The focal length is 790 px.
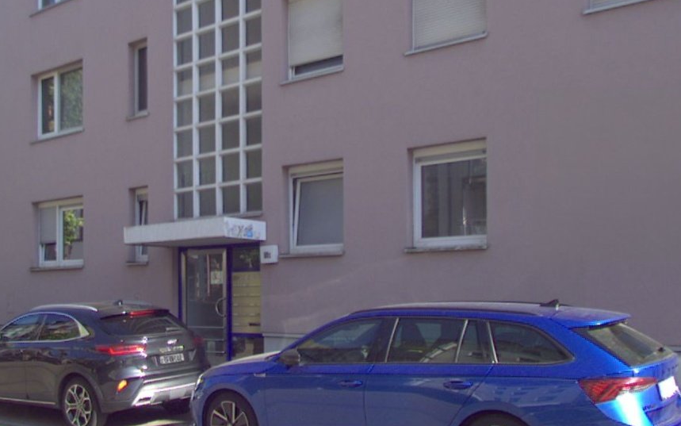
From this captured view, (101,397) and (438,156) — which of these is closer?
(101,397)

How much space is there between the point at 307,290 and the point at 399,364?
19.5ft

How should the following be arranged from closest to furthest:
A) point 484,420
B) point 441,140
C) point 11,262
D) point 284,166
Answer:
point 484,420 → point 441,140 → point 284,166 → point 11,262

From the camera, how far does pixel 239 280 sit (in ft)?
44.2

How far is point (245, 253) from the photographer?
16.1 metres

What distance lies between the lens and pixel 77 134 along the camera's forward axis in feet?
52.2

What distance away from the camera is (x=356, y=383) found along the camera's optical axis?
265 inches

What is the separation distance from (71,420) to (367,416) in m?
4.11

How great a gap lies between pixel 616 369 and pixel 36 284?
13.4 m

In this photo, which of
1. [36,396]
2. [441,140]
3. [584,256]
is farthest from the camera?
[441,140]

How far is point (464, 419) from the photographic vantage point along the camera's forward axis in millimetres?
6262

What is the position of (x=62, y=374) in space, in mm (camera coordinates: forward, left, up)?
(8987, 3319, -1869)

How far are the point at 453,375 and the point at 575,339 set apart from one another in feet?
3.03

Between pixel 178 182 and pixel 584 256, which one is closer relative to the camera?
pixel 584 256

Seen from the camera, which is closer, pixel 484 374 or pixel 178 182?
pixel 484 374

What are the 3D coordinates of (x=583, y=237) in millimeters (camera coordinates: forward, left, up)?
(10358, -2921, -323)

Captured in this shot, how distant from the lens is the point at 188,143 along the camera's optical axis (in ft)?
48.6

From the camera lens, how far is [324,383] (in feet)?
22.8

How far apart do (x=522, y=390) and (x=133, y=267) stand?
1007cm

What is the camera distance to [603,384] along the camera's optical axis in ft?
19.4

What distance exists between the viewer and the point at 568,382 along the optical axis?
19.7ft

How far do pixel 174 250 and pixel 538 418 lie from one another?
9.33 m

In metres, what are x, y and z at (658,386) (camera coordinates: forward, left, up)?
(6.03, -2.24, -1.22)
